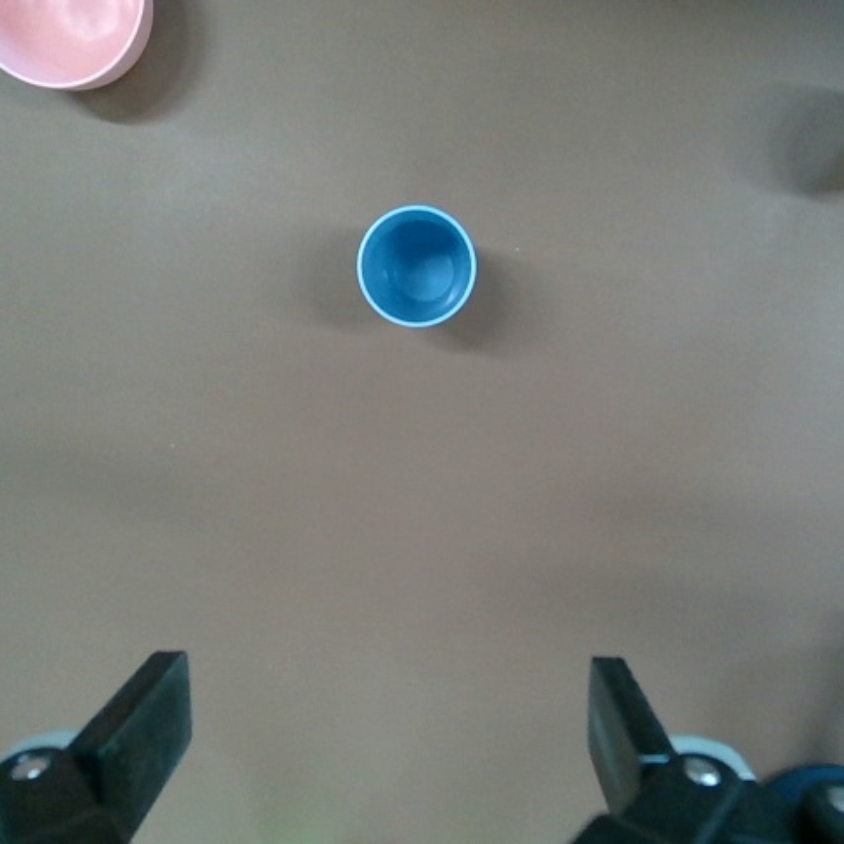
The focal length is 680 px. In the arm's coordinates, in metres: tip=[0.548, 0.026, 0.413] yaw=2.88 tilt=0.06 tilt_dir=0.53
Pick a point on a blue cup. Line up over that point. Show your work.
Blue cup: at (419, 264)
Spot straight below the gripper: (444, 415)
Gap right in the picture: about -0.018 m
Gap up in the picture: about 0.125 m
Picture right, in the arm's axes = (cos(yaw), sin(yaw)) = (cos(2.88), sin(2.88)) = (-0.966, 0.259)
Picture up, in the arm's axes = (-sin(yaw), cos(yaw)) = (-0.259, -0.966)
Move = gap right * picture right + gap up * picture up = -0.018 * (-0.966, 0.259) + 0.125 * (-0.259, -0.966) = (-0.015, -0.125) m
Target = tip + move = (0.548, 0.026) + (-0.015, -0.125) = (0.533, -0.099) m
Length of the move = sqrt((-0.015)^2 + (-0.125)^2) = 0.126 m
Lined up already (within 0.02 m)? 0.126 >= 0.02, so no
